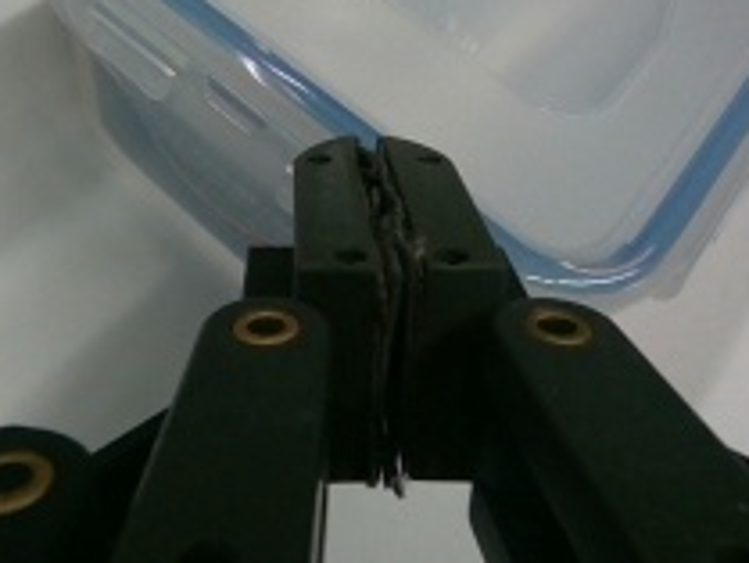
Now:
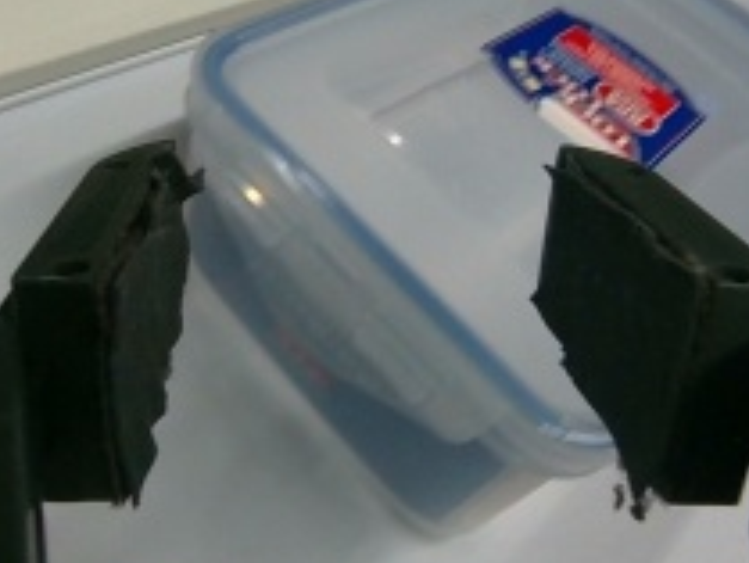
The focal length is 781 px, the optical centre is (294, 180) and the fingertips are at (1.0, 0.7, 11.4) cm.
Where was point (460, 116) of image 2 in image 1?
out of view
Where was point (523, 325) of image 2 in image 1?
[503, 156]
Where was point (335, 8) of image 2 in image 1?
out of view
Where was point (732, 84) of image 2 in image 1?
out of view
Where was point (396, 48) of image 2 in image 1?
out of view
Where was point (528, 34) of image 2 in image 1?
out of view
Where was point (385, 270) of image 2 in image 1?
[304, 104]
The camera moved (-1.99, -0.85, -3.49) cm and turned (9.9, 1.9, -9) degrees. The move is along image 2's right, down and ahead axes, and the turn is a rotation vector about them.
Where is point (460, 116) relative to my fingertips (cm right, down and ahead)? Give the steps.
Same point in image 1: out of view, so can't triangulate
Depth ≈ 18.2 cm
Right of the camera = (x − centre x) × depth / focal length = (460 − 294) × 18.2 / 781 = 3.9 cm
Down from the camera = (y − centre y) × depth / focal length = (116 − 180) × 18.2 / 781 = -1.5 cm
From the fingertips = (right, down, depth) − fingertips = (3.9, -1.5, 18.2) − (1.0, 0.7, 11.4) = (2.9, -2.2, 6.8) cm
If I closed now, would that point be between the fingertips? no
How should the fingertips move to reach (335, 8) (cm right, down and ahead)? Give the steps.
Same point in image 1: out of view, so can't triangulate
Depth ≈ 19.7 cm
Right of the camera = (x − centre x) × depth / focal length = (335 − 294) × 19.7 / 781 = 1.0 cm
Down from the camera = (y − centre y) × depth / focal length = (8 − 180) × 19.7 / 781 = -4.3 cm
From the fingertips = (right, down, depth) − fingertips = (1.0, -4.3, 19.7) − (1.0, 0.7, 11.4) = (0.0, -5.0, 8.3) cm
If I closed now, would that point be between the fingertips? no
